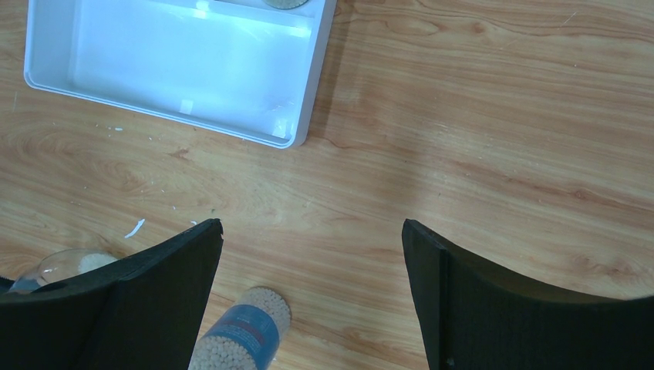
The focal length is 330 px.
<question>How far does the camera sit from pixel <473, 45>?
A: 526 mm
B: 271 mm</question>
<answer>B</answer>
<question>What's the range from the camera to pixel <222, 119>?
A: 316 mm
B: 2442 mm
C: 1235 mm
D: 625 mm</question>
<answer>A</answer>
<question>Distance, pixel <461, 196> to pixel <16, 170>?
A: 479 mm
B: 948 mm</question>
<answer>A</answer>
<question>Of pixel <16, 170> and pixel <433, 186>, which sits deeper in the scene?
A: pixel <16, 170>
B: pixel <433, 186></question>
<answer>A</answer>
<question>From pixel <282, 243>, how far is pixel <433, 186>?
A: 40 mm
B: 151 mm
C: 78 mm
D: 295 mm</question>
<answer>B</answer>
